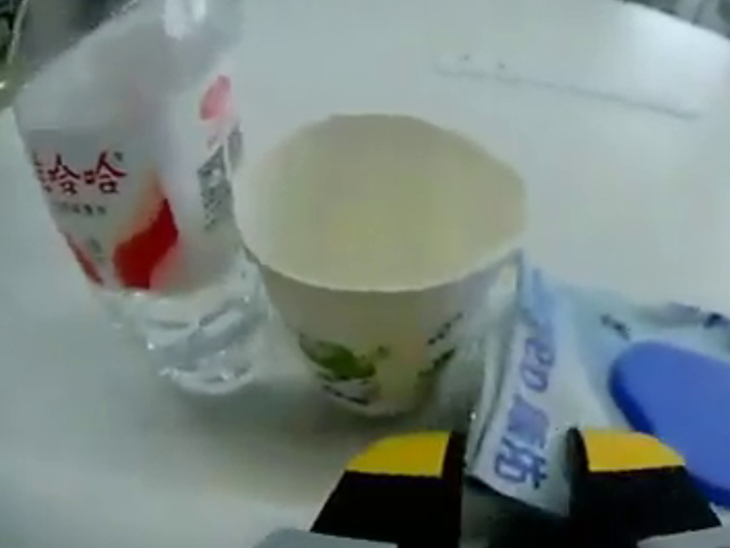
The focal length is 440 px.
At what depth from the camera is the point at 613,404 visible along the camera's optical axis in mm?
128

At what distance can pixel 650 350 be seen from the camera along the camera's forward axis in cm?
13.9

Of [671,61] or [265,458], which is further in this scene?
[671,61]

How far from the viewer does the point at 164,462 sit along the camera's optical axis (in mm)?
137

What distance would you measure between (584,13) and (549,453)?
70.7 cm

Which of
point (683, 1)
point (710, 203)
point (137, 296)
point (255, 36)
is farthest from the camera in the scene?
point (683, 1)

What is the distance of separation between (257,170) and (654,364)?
5.88 inches

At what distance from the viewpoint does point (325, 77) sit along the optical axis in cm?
31.8

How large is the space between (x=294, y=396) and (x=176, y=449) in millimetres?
51

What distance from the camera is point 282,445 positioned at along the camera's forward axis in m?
0.143

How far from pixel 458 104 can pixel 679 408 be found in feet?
0.823

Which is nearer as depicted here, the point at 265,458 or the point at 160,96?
the point at 160,96

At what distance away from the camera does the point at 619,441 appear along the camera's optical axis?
0.299 feet

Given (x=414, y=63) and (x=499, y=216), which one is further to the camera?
(x=414, y=63)

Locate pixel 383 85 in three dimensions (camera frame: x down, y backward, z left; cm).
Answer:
(-14.0, -31.1, -0.8)

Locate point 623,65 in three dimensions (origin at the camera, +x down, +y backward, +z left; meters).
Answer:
(-0.245, -0.400, -0.285)

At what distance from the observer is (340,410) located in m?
0.152

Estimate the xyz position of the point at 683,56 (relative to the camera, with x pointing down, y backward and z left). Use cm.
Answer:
(-34.1, -48.0, -46.6)

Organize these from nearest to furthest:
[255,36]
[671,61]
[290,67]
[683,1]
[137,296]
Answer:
[137,296] < [290,67] < [255,36] < [671,61] < [683,1]

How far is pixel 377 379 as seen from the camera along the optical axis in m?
0.120

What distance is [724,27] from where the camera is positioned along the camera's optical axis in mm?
1736

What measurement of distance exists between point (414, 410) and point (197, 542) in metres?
0.092

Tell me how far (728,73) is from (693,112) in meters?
0.319
